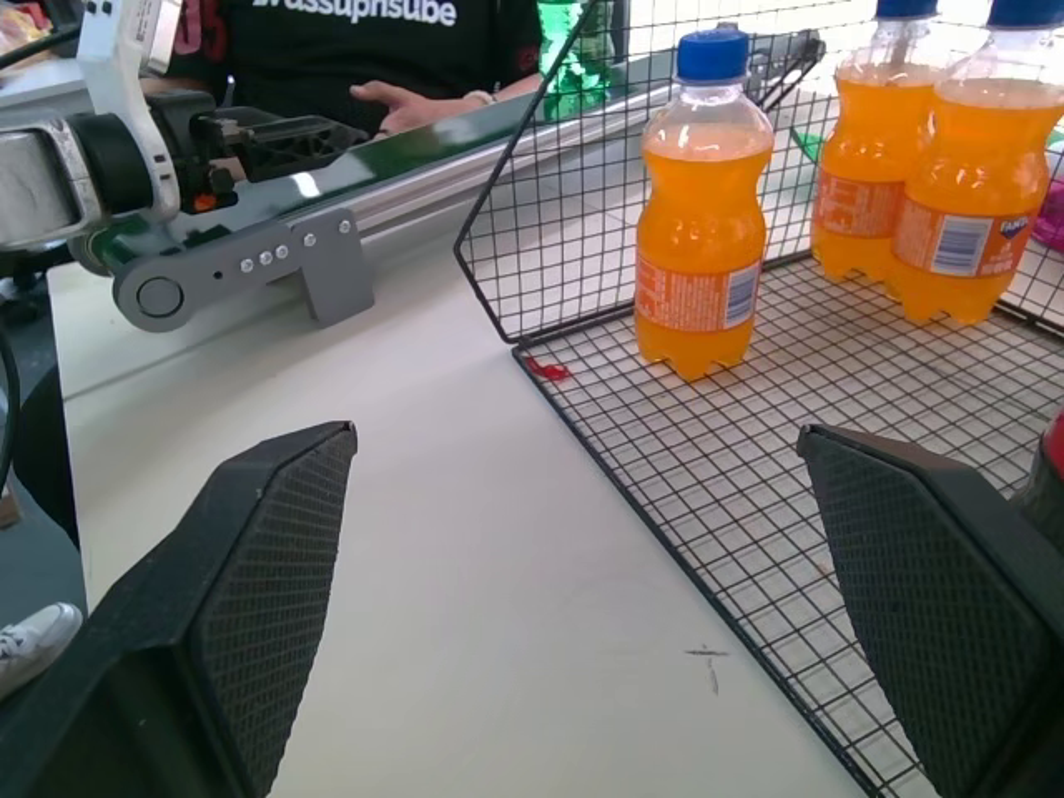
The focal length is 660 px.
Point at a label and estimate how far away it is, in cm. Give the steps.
Position in the image: (689, 303)
Edge pixels: (637, 293), (755, 296)
Size in the image = √((755 - 637)² + (296 - 293)²) = 118 px
Real size ≈ 5.8 cm
Depth = focal length × real size / size in the image = 660 × 5.8 / 118 = 32.4 cm
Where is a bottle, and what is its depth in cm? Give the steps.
Position in the image: (707, 142)
Edge pixels: (649, 200), (758, 206)
Size in the image = √((758 - 649)² + (206 - 200)²) = 109 px
Real size ≈ 5.0 cm
Depth = focal length × real size / size in the image = 660 × 5.0 / 109 = 30.3 cm
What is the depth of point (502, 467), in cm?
30.9
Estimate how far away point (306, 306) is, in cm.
42.8
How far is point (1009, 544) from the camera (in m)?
0.063
